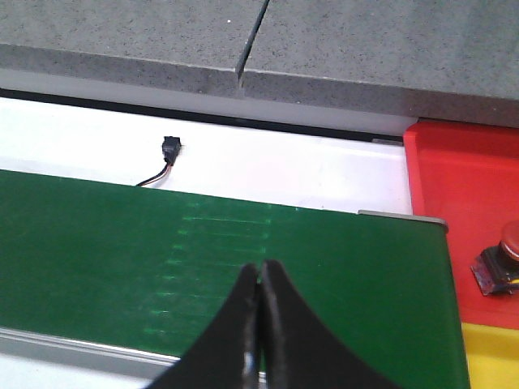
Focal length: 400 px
> Find the gripper-frame vertical offset from the pointing axis to the yellow tray located at <491, 356>. [m]
0.189 m down
> Should the hand be moved left or right to match up with the red plastic tray located at <462, 179>?
right
> Relative to my fingertips, how far to the side is the yellow tray located at <491, 356>? [m]
0.197 m right
> Quick check: fingertips to the red plastic tray located at <462, 179>, along the approach axis, how far? [m]
0.357 m
